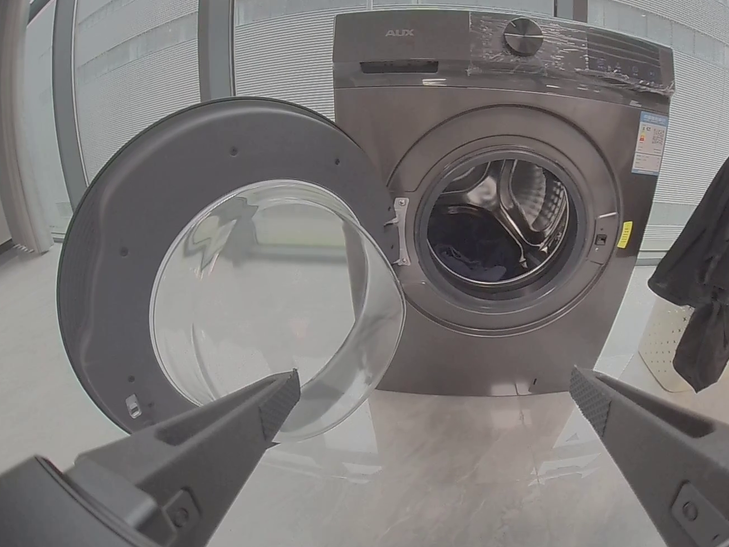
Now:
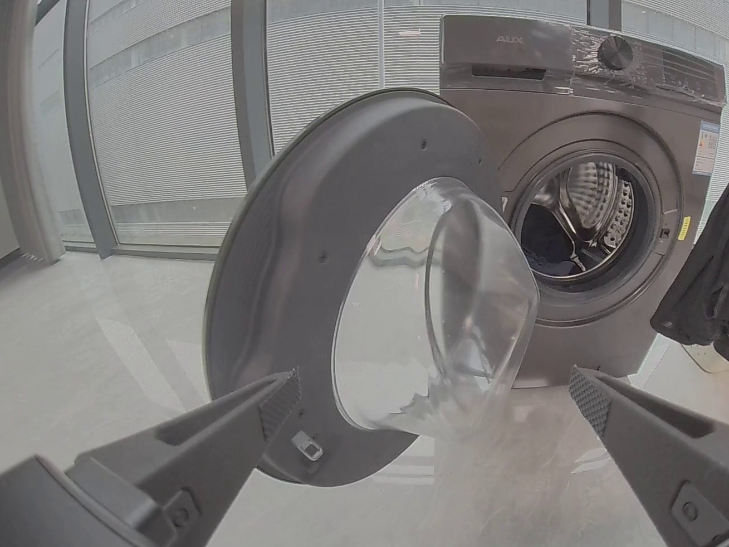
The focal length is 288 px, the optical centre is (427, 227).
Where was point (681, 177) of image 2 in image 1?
[616, 176]
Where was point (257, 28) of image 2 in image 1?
[223, 30]
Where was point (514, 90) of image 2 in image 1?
[408, 86]
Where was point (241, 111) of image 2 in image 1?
hidden
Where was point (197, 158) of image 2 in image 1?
hidden
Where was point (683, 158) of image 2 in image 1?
[618, 154]
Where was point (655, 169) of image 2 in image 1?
[583, 168]
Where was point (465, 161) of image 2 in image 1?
[310, 163]
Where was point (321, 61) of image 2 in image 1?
[283, 61]
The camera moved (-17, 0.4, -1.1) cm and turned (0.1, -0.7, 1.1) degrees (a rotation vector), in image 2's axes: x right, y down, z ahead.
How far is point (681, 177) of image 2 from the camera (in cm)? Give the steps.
Same point in image 1: (616, 176)
Lens distortion: too large to triangulate
Estimated depth: about 45.8 cm
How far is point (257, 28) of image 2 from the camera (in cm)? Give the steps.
Same point in image 1: (223, 30)
Lens distortion: too large to triangulate
Estimated depth: about 95.7 cm
